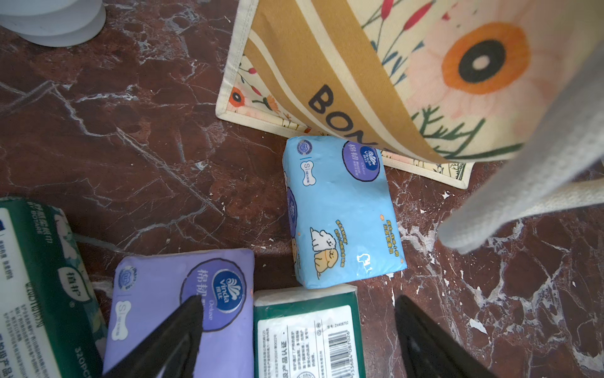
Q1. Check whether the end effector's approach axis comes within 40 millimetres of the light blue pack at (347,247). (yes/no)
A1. no

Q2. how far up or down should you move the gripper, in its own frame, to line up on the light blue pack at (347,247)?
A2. down 40 millimetres

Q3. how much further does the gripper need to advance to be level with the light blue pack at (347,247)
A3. 83 millimetres

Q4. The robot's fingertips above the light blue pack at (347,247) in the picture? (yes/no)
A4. no

